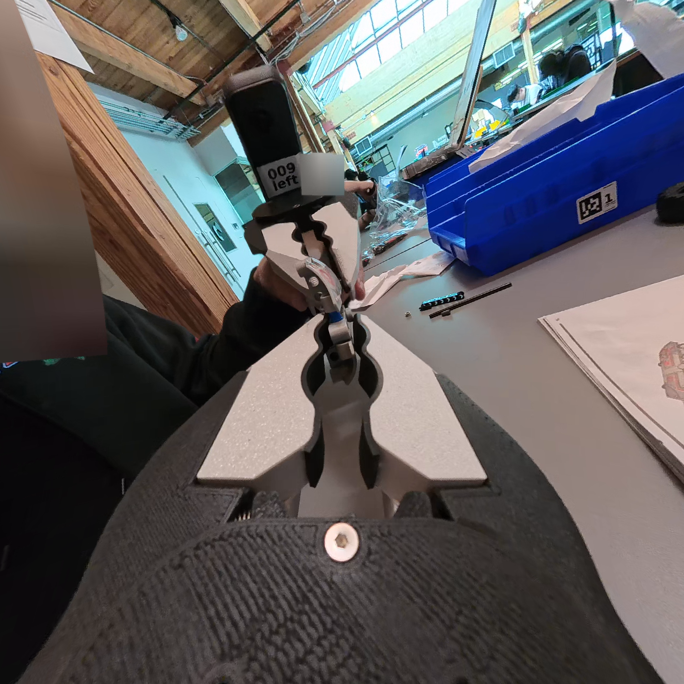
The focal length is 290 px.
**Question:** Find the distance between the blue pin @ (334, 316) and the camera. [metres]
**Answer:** 0.127 metres.

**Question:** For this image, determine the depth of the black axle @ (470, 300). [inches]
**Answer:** 13.3 inches.

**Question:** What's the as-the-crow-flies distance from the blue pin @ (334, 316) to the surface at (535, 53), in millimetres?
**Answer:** 6598 millimetres.

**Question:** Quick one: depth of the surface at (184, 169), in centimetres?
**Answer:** 423.6 centimetres.

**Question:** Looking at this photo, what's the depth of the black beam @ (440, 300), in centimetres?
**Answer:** 37.1 centimetres.

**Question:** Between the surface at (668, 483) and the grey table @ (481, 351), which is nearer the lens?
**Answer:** The surface at (668, 483).

